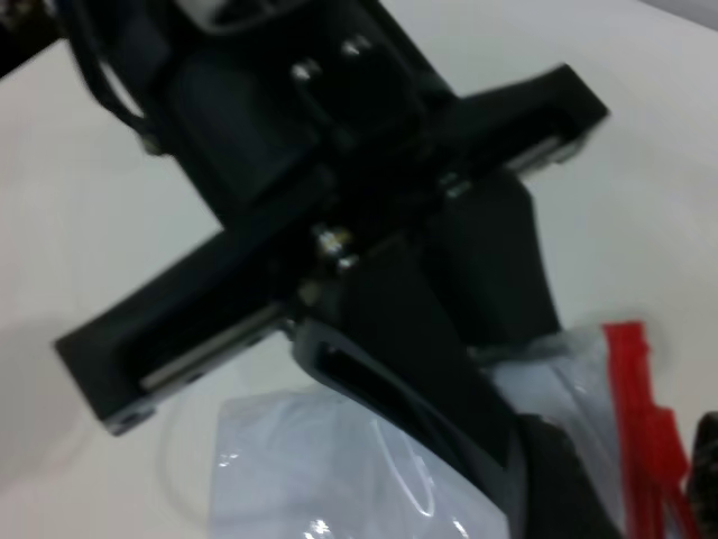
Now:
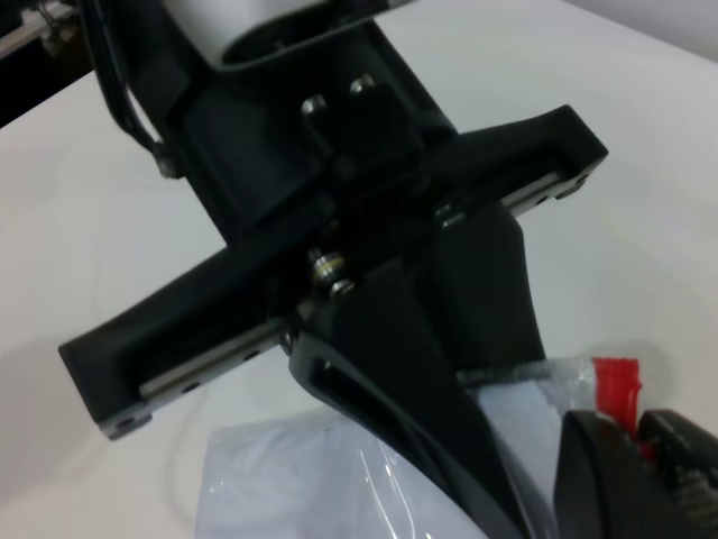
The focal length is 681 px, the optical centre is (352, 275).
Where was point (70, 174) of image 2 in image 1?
[39, 155]
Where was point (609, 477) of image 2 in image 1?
on the gripper
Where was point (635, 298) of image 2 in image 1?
[623, 264]
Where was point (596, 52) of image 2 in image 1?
[575, 16]
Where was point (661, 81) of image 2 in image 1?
[642, 44]
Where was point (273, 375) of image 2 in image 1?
[260, 355]
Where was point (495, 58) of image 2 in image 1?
[473, 25]
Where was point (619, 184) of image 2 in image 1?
[603, 150]
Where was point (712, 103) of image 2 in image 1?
[694, 66]
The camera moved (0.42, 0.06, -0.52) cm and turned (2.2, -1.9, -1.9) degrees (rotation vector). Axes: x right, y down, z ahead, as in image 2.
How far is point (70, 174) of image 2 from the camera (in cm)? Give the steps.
In image 1: (39, 155)
Lens distortion: small
With the camera's turn undone = (39, 155) rotated by (-2.2, 1.9, 1.9) degrees = (71, 174)
Disparity in x = 71 − 70 = 1 px, too small to triangulate
Depth by eye ≈ 53.7 cm
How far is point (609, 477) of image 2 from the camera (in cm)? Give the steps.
In image 1: it moves with the camera, so can't triangulate
Depth by eye ≈ 9.9 cm
